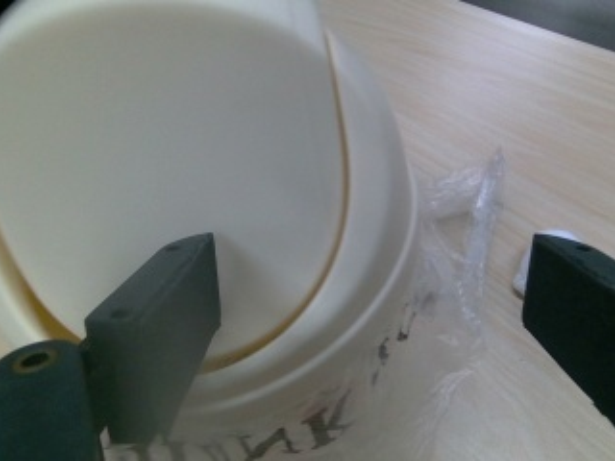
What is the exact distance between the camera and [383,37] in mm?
441

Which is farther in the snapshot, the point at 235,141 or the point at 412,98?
the point at 412,98

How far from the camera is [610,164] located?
30.1 cm

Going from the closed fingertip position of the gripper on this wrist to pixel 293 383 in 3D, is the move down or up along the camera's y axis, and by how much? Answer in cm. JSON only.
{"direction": "down", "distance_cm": 2.9}

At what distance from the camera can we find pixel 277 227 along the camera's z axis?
0.353 feet

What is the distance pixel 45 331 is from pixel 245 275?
0.052 meters

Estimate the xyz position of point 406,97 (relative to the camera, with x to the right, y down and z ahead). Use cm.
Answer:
(9.1, -12.2, 37.6)

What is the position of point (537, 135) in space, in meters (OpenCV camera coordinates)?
(0.187, -0.077, 0.327)

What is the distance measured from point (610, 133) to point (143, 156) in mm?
359

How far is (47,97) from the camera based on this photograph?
0.108 meters

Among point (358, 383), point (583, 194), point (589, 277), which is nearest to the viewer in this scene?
point (589, 277)

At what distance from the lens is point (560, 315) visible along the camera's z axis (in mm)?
84

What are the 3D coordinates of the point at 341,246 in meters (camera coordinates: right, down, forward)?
(0.008, 0.004, 0.102)

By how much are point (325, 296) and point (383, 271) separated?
0.060 ft

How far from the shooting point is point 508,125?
0.338 meters

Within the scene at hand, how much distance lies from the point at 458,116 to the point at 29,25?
1.050ft

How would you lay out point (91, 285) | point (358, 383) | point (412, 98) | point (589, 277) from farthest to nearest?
1. point (412, 98)
2. point (358, 383)
3. point (91, 285)
4. point (589, 277)

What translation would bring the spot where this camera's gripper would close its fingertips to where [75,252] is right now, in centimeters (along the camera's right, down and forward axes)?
(-7.7, -0.3, 0.2)

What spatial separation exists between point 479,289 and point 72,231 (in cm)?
22.2

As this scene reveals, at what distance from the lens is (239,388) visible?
0.329 ft

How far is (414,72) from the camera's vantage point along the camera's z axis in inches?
15.70

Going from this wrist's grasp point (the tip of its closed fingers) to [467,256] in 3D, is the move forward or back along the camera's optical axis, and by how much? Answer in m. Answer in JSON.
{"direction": "forward", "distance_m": 0.131}

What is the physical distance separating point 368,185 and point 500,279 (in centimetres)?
19.2

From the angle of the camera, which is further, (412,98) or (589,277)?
(412,98)

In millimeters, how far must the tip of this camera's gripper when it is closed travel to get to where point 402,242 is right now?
12

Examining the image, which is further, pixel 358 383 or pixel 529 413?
pixel 529 413

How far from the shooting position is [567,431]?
0.200 m
